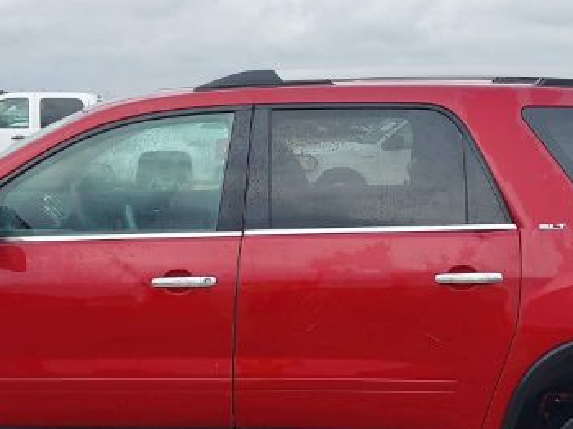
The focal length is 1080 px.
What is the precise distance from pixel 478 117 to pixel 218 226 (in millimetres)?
1059

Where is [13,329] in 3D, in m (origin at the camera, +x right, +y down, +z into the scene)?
(-1.01, 0.43, 3.97)

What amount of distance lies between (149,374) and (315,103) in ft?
3.91

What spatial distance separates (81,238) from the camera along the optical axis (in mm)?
4018

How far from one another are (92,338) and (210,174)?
0.76m

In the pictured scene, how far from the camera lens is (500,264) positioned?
3.90 m

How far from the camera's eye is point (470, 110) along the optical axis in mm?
4105

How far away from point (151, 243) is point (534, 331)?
1424mm

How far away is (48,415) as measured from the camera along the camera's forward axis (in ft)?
13.2

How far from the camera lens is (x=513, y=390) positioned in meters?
3.94

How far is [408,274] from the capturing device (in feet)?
12.8

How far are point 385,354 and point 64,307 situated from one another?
119 cm

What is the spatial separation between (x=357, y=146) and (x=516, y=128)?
596 mm

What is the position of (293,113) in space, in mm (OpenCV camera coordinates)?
(27, -384, 4149)

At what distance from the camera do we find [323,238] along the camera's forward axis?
3954mm

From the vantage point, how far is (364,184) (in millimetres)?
4044

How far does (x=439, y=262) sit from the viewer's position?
3899 millimetres

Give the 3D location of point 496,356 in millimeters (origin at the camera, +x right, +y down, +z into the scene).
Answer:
(756, 510, 3911)
